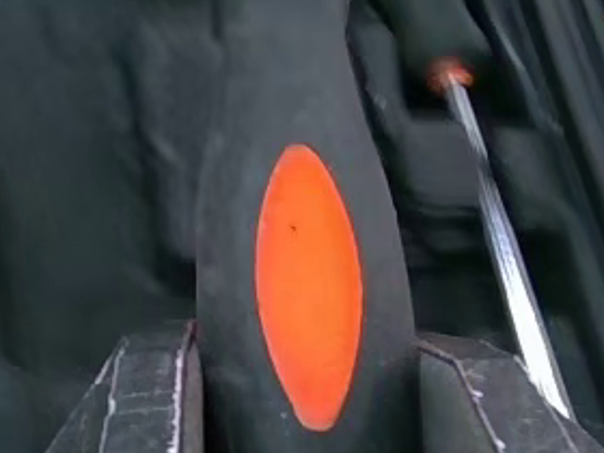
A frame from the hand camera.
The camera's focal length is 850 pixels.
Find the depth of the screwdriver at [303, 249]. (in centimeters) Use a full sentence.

The screwdriver at [303, 249] sits 9.4 cm from the camera.

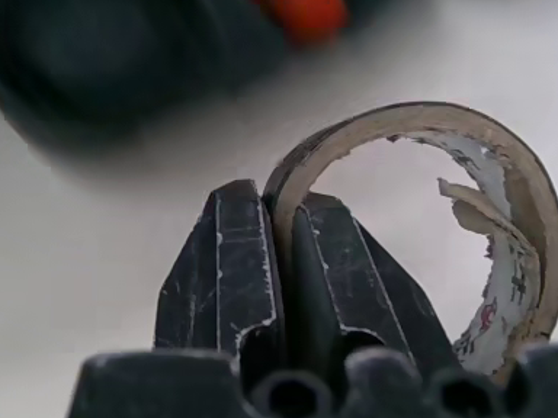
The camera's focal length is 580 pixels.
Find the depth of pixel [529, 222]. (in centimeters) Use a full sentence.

Pixel [529, 222] sits 10.5 cm from the camera.

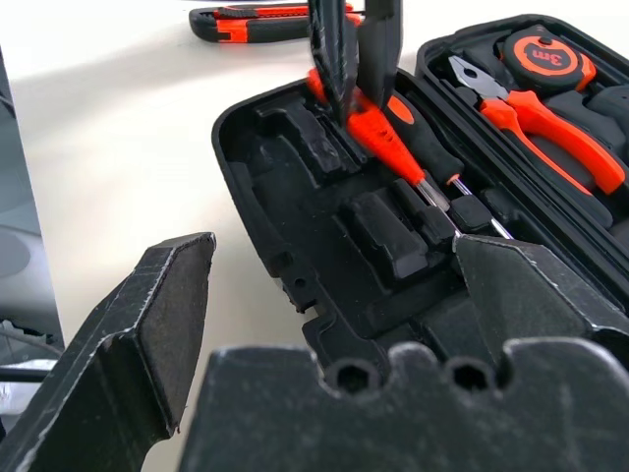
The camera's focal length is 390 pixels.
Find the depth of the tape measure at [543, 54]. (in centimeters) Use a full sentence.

The tape measure at [543, 54] sits 26.4 cm from the camera.

